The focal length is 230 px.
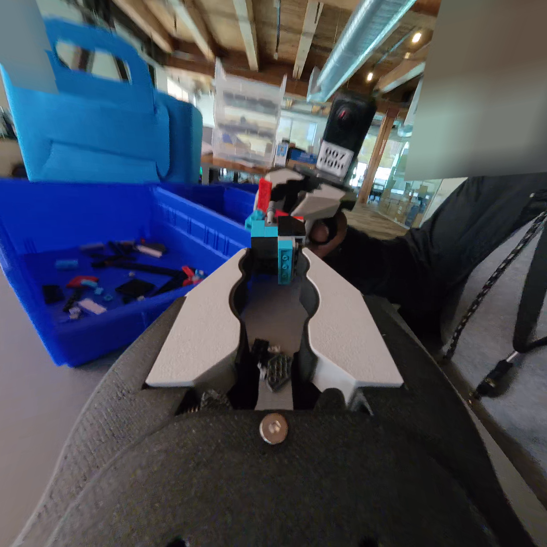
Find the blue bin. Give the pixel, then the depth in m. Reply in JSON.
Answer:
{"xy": [89, 340], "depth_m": 0.180}

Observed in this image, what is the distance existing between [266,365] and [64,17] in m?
6.505

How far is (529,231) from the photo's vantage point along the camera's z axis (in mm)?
244

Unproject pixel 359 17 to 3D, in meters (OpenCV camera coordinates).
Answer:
(0.930, -2.768, 2.484)

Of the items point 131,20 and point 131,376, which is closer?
point 131,376

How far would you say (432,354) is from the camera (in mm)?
349

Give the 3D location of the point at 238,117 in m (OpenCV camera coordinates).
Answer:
(-0.230, -1.018, 1.501)

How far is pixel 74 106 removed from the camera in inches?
16.56

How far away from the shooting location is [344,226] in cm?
27.5

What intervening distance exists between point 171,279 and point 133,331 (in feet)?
0.424

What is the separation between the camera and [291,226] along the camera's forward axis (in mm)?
137

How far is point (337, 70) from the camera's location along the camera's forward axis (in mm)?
3862

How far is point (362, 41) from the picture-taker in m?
2.856

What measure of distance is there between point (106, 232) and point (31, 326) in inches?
8.69

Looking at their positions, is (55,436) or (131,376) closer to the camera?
(131,376)

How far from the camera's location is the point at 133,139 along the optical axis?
1.496 ft

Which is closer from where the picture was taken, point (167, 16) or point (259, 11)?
point (259, 11)

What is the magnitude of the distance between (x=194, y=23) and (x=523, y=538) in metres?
6.858
